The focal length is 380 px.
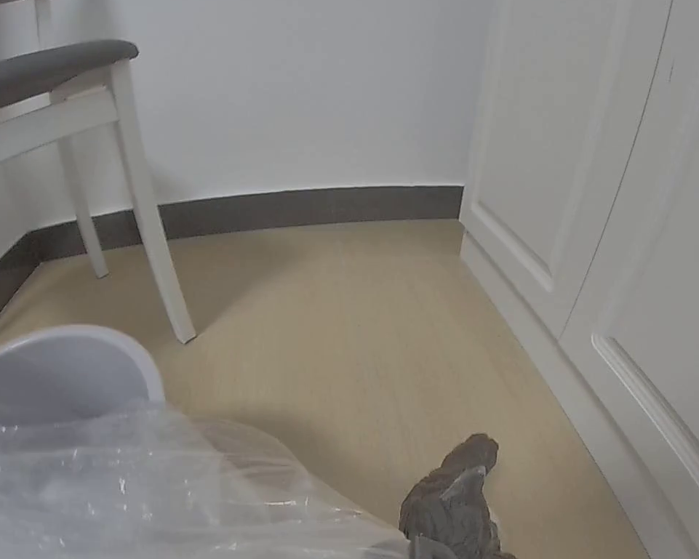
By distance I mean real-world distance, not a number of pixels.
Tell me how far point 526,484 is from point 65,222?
1.12 m

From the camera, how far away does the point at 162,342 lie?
1.980ft

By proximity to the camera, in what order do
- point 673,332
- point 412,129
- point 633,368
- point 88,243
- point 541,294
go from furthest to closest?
point 412,129 > point 88,243 > point 541,294 > point 633,368 > point 673,332

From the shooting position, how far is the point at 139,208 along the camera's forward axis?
0.48 metres

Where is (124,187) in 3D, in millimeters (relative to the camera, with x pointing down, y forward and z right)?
(-231, 849, -536)

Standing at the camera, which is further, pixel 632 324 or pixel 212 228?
pixel 212 228

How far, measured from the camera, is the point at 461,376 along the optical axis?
52.5cm

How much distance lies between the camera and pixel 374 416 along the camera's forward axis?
1.537ft

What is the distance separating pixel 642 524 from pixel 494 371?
0.979 ft

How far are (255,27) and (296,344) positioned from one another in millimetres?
649

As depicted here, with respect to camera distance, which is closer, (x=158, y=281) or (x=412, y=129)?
(x=158, y=281)

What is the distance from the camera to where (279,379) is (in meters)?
0.53

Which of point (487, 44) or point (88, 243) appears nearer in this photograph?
point (487, 44)

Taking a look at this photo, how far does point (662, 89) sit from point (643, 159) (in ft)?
0.24

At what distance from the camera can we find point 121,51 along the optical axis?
0.37 metres

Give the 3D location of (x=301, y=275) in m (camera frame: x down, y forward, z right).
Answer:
(-0.010, 0.771, -0.097)

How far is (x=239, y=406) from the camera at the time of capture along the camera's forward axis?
19.22 inches

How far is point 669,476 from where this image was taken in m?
0.25

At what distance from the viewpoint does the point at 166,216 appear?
0.90 metres

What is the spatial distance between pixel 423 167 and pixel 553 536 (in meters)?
0.83

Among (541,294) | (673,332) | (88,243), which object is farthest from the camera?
(88,243)

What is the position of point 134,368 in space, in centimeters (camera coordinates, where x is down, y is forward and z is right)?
(5.4, 23.6, -14.7)

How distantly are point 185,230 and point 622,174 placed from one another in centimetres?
90.6
